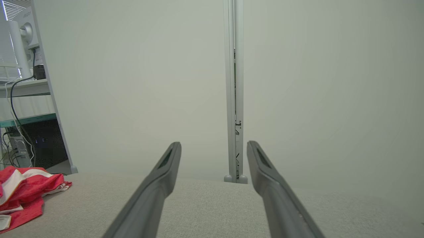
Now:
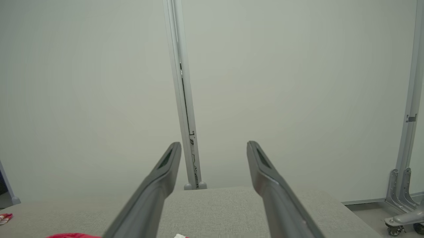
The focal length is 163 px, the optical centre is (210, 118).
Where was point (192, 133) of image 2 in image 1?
[238, 123]
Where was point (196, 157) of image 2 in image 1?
[239, 149]
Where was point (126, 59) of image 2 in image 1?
[178, 42]
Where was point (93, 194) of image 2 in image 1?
[139, 171]
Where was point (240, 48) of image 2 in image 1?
[305, 30]
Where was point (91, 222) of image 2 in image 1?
hidden
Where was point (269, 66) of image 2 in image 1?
[339, 51]
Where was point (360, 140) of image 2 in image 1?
out of view
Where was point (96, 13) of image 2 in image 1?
out of view
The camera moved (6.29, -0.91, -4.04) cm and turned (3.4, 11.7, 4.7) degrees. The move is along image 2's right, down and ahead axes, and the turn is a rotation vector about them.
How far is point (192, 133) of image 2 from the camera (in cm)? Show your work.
Same point in image 1: (238, 123)
Lens distortion: small
With the camera's turn undone = (238, 123) rotated by (-3.4, -11.7, -4.7) degrees = (205, 132)
Shift in x = 205 - 192 = 13 px
Pixels from centre = 205 - 210 = -5 px
Depth = (focal length * move right - pixels from centre * move ahead) / shift = (163 * 6.29 - (-5) * (-4.04)) / 13 = (1025.27 - 20.2) / 13 = 1005.07 / 13 = 77.3 cm
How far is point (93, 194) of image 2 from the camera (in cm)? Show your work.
Same point in image 1: (139, 171)
Lens distortion: small
With the camera's turn undone = (139, 171) rotated by (-3.4, -11.7, -4.7) degrees = (98, 197)
Shift in x = 98 - 93 = 5 px, too small to triangulate
Depth by eye: about 79.2 cm
